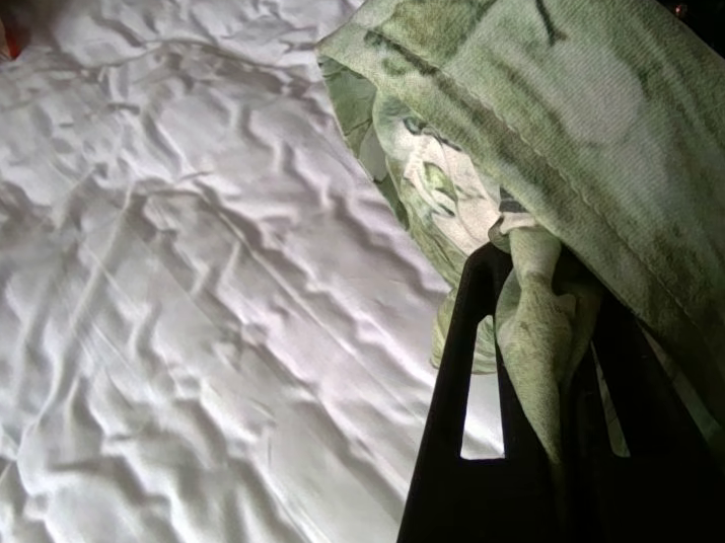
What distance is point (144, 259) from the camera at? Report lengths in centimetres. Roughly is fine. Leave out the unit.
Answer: 59
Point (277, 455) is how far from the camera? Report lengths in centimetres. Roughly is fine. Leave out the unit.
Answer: 48
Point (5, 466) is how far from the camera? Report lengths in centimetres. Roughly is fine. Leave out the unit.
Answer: 52
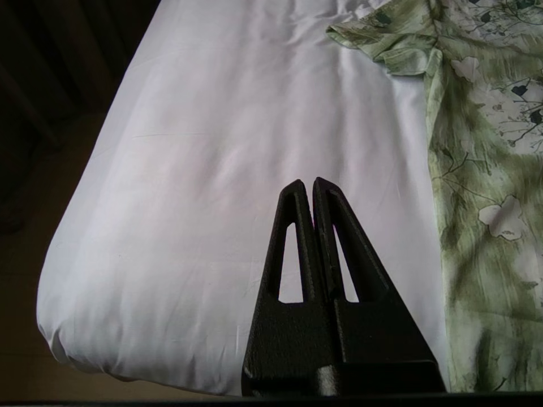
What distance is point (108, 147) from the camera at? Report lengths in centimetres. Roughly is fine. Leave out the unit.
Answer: 39
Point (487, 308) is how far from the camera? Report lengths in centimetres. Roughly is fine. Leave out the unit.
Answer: 29
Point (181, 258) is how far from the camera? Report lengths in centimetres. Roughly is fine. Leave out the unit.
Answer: 33
